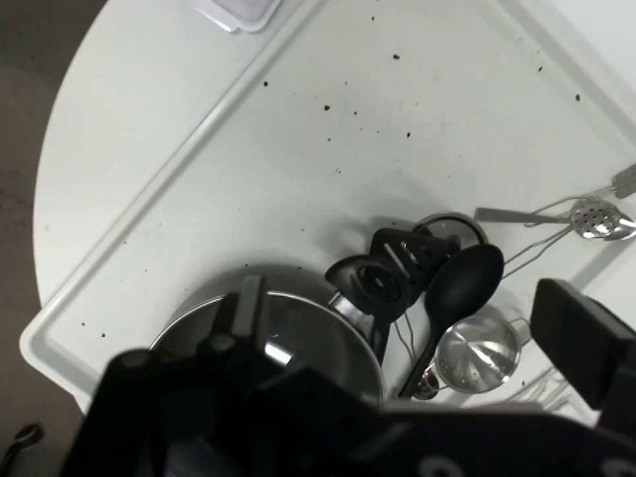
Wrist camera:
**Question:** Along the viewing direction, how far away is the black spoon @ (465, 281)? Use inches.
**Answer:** 20.3 inches.

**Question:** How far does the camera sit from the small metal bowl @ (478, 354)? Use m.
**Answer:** 0.552 metres.

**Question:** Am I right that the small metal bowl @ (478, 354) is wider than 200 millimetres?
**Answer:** No.

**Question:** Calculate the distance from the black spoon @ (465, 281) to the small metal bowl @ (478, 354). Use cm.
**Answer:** 9.7 centimetres.

